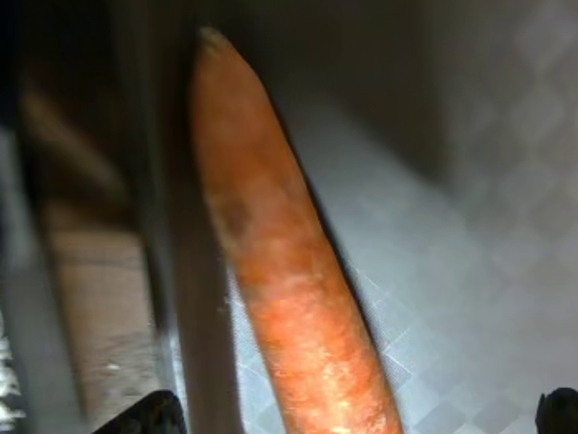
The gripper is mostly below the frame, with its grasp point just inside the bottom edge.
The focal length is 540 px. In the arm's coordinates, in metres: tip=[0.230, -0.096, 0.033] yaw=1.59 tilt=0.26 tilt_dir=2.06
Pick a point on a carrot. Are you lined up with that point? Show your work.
Carrot: at (320, 358)
Spot straight below the gripper: (338, 360)
Offset right in the picture ~ -0.004 m
Offset up in the picture ~ 0.001 m
Picture right, in the arm's axes = (cos(yaw), sin(yaw)) = (cos(1.59), sin(1.59)) = (-0.019, 1.000)
Picture up, in the arm's axes = (-sin(yaw), cos(yaw)) = (-1.000, -0.019)
Move = offset right * picture right + offset up * picture up = -0.004 * (-0.019, 1.000) + 0.001 * (-1.000, -0.019) = (-0.001, -0.004) m
New position = tip + move = (0.230, -0.096) + (-0.001, -0.004) = (0.229, -0.100) m
Length of the move = sqrt((-0.001)**2 + (-0.004)**2) = 0.004 m
Lined up (within 0.02 m)? 0.004 < 0.02, so yes
